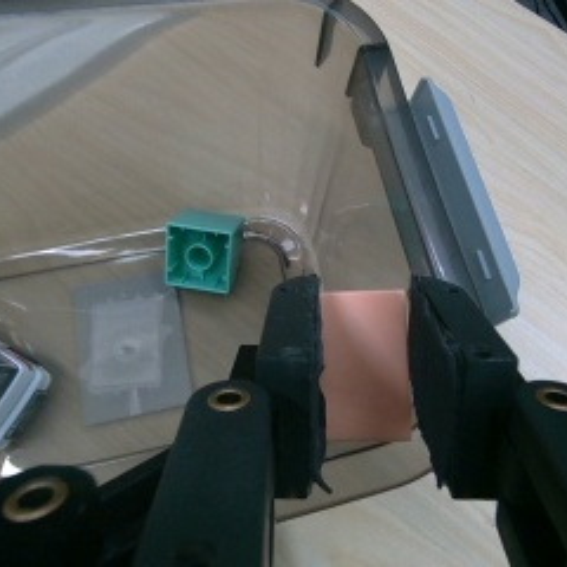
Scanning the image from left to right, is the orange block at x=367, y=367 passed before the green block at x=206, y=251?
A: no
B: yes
A: no
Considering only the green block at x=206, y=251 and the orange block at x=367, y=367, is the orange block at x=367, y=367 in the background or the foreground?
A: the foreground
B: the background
A: the foreground
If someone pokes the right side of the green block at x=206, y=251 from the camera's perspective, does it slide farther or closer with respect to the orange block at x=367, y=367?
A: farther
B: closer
A: farther
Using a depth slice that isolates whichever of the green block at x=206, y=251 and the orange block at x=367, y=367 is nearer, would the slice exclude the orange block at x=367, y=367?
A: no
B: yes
A: no
